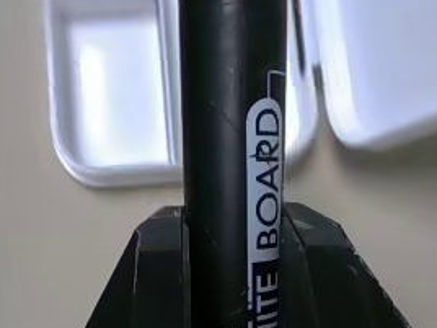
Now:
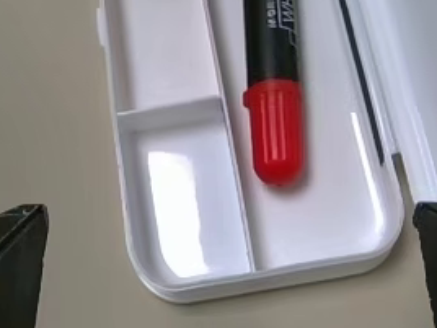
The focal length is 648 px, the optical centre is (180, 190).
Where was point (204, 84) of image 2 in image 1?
out of view
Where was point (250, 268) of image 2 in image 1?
[167, 159]
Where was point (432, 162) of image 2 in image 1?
[348, 76]
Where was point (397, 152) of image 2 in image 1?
[317, 64]
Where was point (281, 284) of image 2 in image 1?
hidden
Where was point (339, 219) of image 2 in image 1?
hidden
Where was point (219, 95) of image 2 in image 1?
out of view
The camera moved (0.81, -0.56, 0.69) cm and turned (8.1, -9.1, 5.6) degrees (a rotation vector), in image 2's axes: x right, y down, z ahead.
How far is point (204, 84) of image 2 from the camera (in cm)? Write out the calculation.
Match in image 1: out of view, so can't triangulate
Estimated depth ≈ 22.0 cm
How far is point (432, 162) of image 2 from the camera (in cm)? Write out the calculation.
Match in image 1: (348, 76)
Lens distortion: small
With the camera's turn undone = (348, 76) rotated by (-8.1, 9.1, -5.6) degrees = (451, 144)
Shift in x = 451 - 432 = 19 px
Pixels from centre = 451 - 180 = 271 px
Depth = (focal length * move right - pixels from centre * move ahead) / shift = (648 * 0.81 - 271 * 0.69) / 19 = (524.88 - 186.99) / 19 = 337.89 / 19 = 17.8 cm
